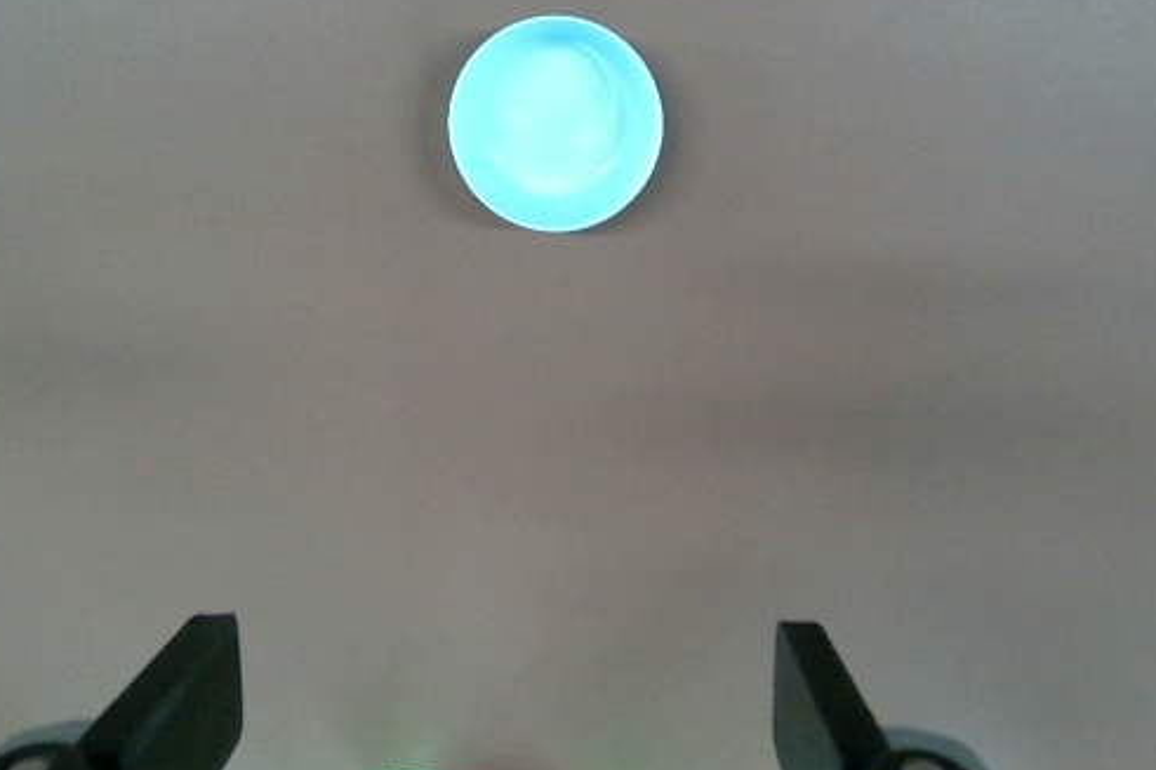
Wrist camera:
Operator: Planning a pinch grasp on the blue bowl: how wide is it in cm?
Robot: 12.2 cm.
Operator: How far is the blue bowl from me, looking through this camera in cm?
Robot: 55.1 cm.
